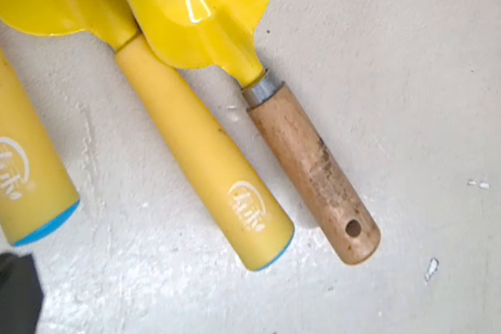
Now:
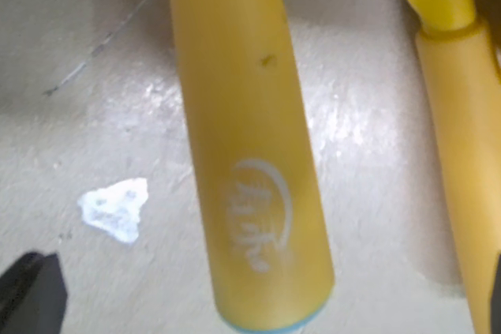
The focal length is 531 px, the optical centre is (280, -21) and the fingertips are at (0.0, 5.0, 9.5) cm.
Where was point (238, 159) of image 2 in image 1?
out of view
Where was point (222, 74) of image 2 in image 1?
out of view
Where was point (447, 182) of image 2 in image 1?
[158, 132]
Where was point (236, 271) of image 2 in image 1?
[5, 206]
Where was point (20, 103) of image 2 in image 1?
out of view
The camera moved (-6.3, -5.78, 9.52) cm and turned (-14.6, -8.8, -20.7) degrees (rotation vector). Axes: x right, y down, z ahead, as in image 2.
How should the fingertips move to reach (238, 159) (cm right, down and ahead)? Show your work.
Match in image 1: out of view, so can't triangulate
Estimated depth ~ 9.6 cm
Right of the camera ~ -0.8 cm
Down from the camera ~ 3.1 cm
From the fingertips = (right, down, depth) - fingertips = (-0.8, 3.1, 9.6) - (0.0, 5.0, 9.5) = (-0.8, -1.9, 0.1) cm
Between the fingers? maybe
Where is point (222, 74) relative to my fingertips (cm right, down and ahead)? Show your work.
Match in image 1: out of view, so can't triangulate
Estimated depth ~ 9.6 cm
Right of the camera = (x - centre x) * depth / focal length = (222 - 280) * 9.6 / 531 = -1.0 cm
Down from the camera = (y - centre y) * depth / focal length = (74 - (-21)) * 9.6 / 531 = 1.7 cm
From the fingertips = (right, down, depth) - fingertips = (-1.0, 1.7, 9.6) - (0.0, 5.0, 9.5) = (-1.0, -3.3, 0.1) cm
Between the fingers? no
